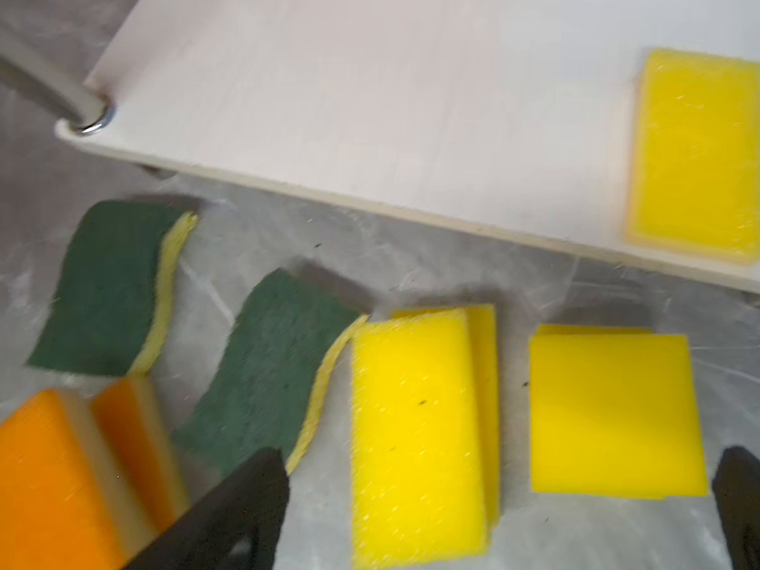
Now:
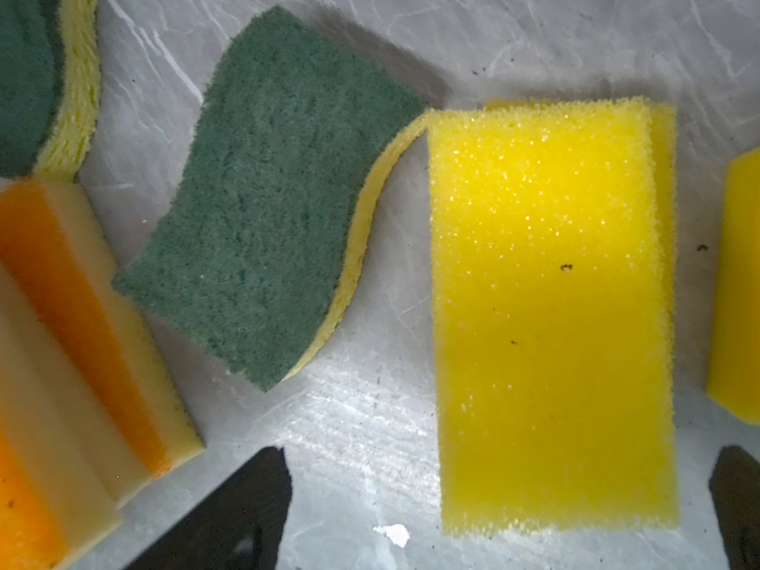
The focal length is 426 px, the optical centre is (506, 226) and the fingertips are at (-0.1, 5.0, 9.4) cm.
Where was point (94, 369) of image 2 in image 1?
[147, 496]
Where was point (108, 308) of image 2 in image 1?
[159, 455]
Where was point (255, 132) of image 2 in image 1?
[261, 339]
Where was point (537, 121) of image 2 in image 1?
[407, 324]
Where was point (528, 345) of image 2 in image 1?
[401, 449]
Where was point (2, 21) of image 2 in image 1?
[127, 288]
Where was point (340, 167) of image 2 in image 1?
[308, 355]
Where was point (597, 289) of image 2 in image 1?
[439, 414]
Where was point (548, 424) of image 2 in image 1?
[412, 499]
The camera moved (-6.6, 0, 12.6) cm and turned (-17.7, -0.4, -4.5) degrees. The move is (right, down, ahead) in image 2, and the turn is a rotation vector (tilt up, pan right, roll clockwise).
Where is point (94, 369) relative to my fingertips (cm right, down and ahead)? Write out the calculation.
Same point in image 1: (147, 496)
Lens distortion: small
Corrected for the turn = (147, 496) rotated by (17.7, 0.4, 4.5) degrees = (181, 313)
Disparity in x = 181 - 94 = 87 px
Pixels from centre = 181 - 506 = -325 px
Depth = (focal length × move right - pixels from centre × move ahead) / disparity = (426 × (-6.6) - (-325) × 12.6) / 87 = (-2811.6 - (-4095)) / 87 = 1283.4 / 87 = 14.8 cm
Right of the camera ≈ -14.3 cm
Down from the camera ≈ 4.7 cm
From the fingertips = (right, down, depth) - fingertips = (-14.3, 4.7, 14.8) - (-0.1, 5.0, 9.4) = (-14.2, -0.3, 5.4) cm
Between the fingers? no
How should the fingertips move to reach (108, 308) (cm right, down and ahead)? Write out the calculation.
Same point in image 1: (159, 455)
Lens distortion: small
Corrected for the turn = (159, 455) rotated by (17.7, 0.4, 4.5) degrees = (186, 281)
Disparity in x = 186 - 108 = 78 px
Pixels from centre = 186 - 506 = -320 px
Depth = (focal length × move right - pixels from centre × move ahead) / disparity = (426 × (-6.6) - (-320) × 12.6) / 78 = (-2811.6 - (-4032)) / 78 = 1220.4 / 78 = 15.6 cm
Right of the camera ≈ -14.6 cm
Down from the camera ≈ 2.8 cm
From the fingertips = (right, down, depth) - fingertips = (-14.6, 2.8, 15.6) - (-0.1, 5.0, 9.4) = (-14.5, -2.2, 6.2) cm
Between the fingers? no
